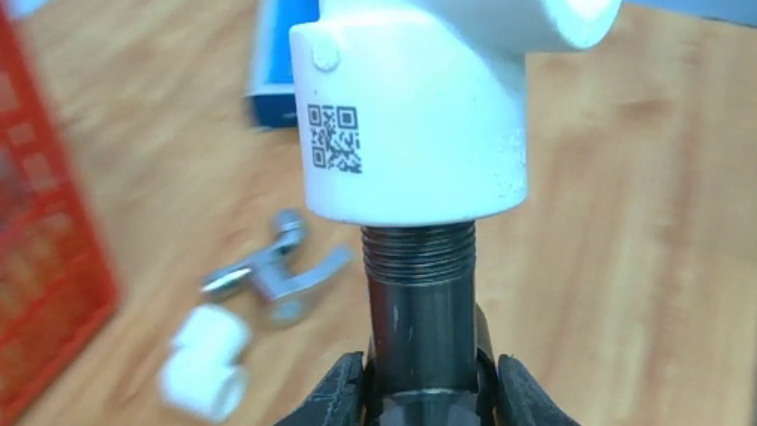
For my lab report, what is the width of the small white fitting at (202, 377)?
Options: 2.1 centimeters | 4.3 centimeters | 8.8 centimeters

4.3 centimeters

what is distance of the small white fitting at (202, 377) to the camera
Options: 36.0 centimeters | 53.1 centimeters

36.0 centimeters

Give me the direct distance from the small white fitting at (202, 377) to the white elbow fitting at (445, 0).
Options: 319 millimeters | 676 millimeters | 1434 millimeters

319 millimeters

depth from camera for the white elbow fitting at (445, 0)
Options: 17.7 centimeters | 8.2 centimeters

8.2 centimeters

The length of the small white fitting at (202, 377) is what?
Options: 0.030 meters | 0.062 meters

0.062 meters

